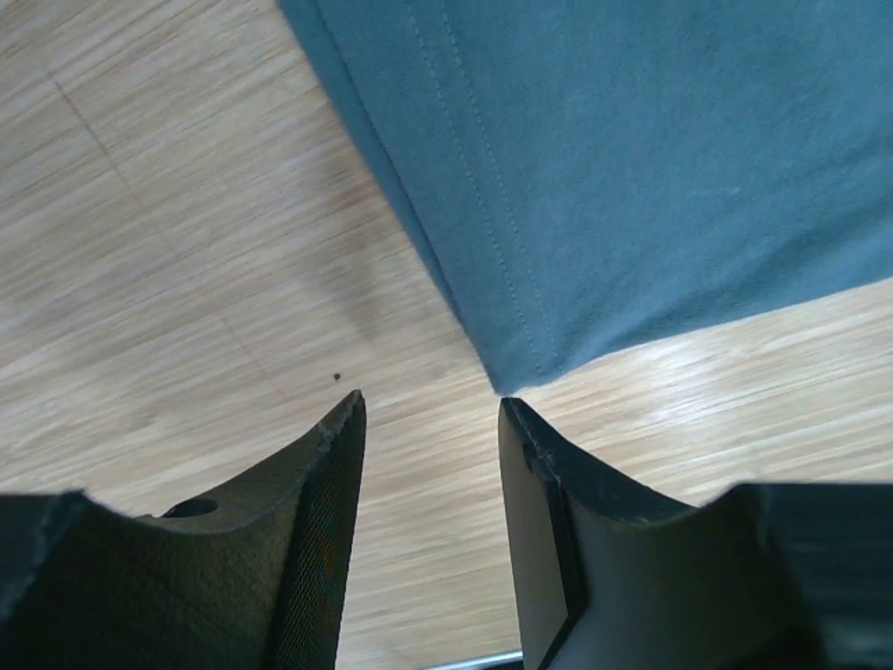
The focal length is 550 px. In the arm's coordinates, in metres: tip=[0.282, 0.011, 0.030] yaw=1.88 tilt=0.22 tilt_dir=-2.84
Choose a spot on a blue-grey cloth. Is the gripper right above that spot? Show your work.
Blue-grey cloth: pixel (611, 175)
Where the gripper would land: (435, 354)
Error right in the picture ≈ 0.042 m
Error up in the picture ≈ 0.058 m
Picture right, in the arm's axes = (cos(yaw), sin(yaw)) = (cos(1.88), sin(1.88)) = (-0.304, 0.953)
Picture up, in the arm's axes = (-sin(yaw), cos(yaw)) = (-0.953, -0.304)
Move = error right × picture right + error up × picture up = 0.042 × (-0.304, 0.953) + 0.058 × (-0.953, -0.304) = (-0.068, 0.022) m
Goal = tip + move = (0.282, 0.011) + (-0.068, 0.022) = (0.214, 0.033) m
Distance to move = √((-0.068)² + 0.022²) = 0.071 m
Lined up (within 0.02 m)? 0.071 ≥ 0.02, so no
